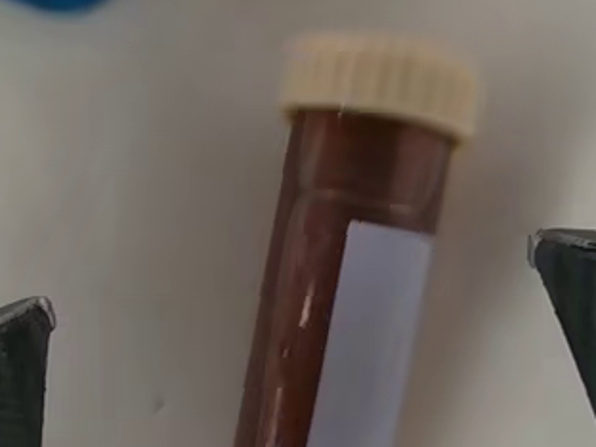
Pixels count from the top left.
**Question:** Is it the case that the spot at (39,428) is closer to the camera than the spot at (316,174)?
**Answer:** yes

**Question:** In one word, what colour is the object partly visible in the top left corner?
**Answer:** Blue

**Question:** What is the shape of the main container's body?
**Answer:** Long and cylindrical

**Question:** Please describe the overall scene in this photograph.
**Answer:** A capped tube with dark reddish-brown contents and a blank label lies at a slight tilt on a pale surface. The dark tips of a gripper are visible at the left and right edges. Part of a blurred blue object appears in the upper left corner.

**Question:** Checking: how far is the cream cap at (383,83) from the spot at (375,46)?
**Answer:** approx. 0.007 m

